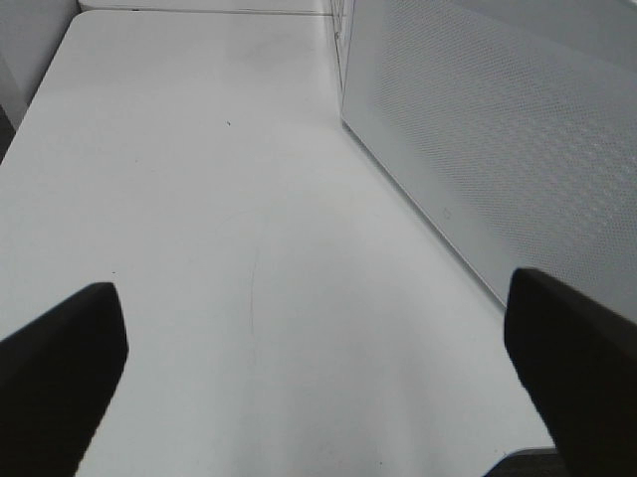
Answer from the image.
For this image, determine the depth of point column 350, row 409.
Roughly 35.1 cm.
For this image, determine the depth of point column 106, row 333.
Roughly 11.2 cm.
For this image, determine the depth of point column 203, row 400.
Roughly 35.0 cm.
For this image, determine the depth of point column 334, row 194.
Roughly 48.3 cm.
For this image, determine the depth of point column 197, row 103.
Roughly 56.3 cm.
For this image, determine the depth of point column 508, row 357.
Roughly 38.3 cm.
